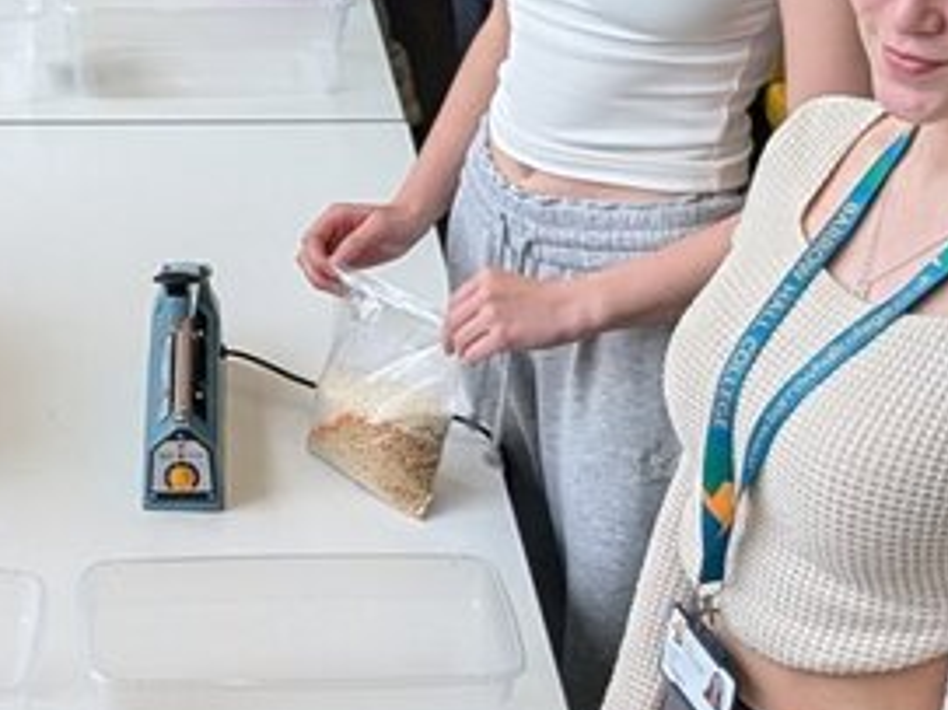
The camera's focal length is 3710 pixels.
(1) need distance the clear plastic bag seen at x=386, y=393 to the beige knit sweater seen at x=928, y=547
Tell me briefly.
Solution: Just about 0.73 metres.
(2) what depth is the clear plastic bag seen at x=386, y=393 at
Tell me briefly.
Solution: Looks like 2.98 metres.
